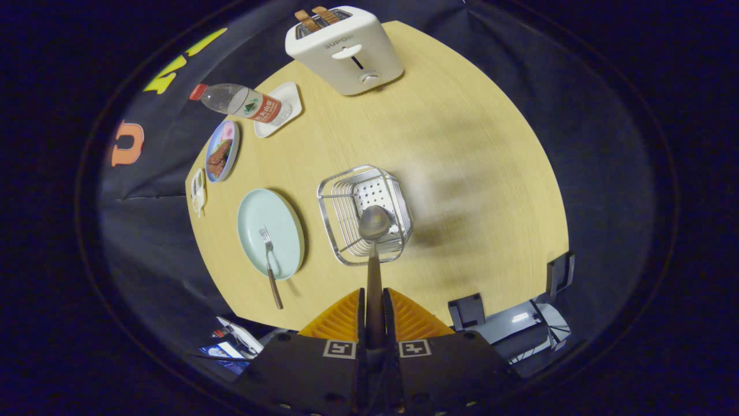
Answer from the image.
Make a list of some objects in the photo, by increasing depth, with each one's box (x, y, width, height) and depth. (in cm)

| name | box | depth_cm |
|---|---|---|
| metal wire basket | [317, 165, 95, 101] | 26.5 |
| small white object | [254, 82, 49, 56] | 29.5 |
| light green plate | [237, 189, 68, 91] | 32.3 |

